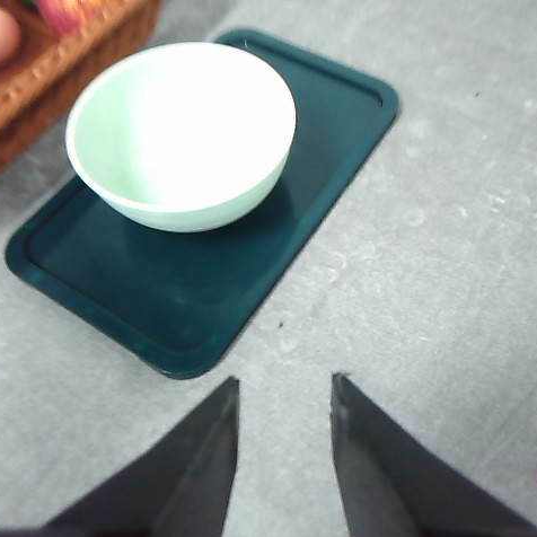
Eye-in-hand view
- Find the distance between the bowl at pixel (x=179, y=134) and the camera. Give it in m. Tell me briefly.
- Looking through the camera, the bowl at pixel (x=179, y=134) is about 0.356 m away.
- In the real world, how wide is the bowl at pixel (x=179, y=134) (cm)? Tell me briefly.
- Edge to edge, the bowl at pixel (x=179, y=134) spans 13.3 cm.
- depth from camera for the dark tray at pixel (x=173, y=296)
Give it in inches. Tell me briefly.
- The dark tray at pixel (x=173, y=296) has a depth from the camera of 12.3 in.
